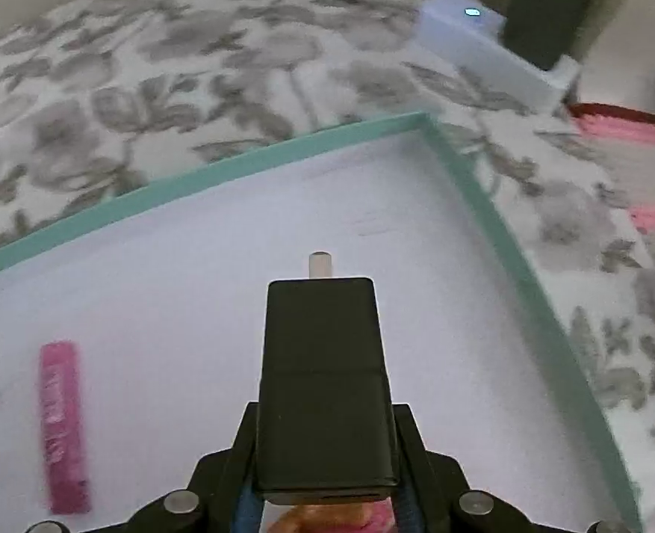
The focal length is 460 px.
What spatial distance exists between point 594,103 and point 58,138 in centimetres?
37.8

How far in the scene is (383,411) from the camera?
9.0cm

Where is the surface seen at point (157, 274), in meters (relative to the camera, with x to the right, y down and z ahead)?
(-0.082, 0.003, 0.211)

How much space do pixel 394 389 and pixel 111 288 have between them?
14.2 cm

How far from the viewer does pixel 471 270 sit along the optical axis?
217 mm

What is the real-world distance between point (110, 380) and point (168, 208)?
8.7cm

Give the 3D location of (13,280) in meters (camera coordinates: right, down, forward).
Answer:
(-0.166, 0.005, 0.202)

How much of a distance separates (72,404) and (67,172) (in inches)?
5.74

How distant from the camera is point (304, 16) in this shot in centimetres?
31.3

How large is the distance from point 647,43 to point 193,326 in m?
0.360

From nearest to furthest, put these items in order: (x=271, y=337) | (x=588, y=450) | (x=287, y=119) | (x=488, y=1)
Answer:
(x=271, y=337) < (x=588, y=450) < (x=287, y=119) < (x=488, y=1)

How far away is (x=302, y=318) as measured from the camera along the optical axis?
10.3cm

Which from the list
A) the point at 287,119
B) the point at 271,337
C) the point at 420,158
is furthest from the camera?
the point at 287,119

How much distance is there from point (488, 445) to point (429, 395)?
3.5 cm

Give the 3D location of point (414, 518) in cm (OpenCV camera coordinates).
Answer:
(1.6, 4.7, 7.6)

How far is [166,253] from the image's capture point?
21.6 cm

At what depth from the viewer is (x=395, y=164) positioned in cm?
24.2

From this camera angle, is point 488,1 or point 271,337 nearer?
point 271,337

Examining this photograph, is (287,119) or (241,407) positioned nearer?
(241,407)

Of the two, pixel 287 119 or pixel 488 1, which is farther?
pixel 488 1

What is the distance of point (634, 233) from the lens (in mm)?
237

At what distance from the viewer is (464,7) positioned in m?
0.283

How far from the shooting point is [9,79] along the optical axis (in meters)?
0.292
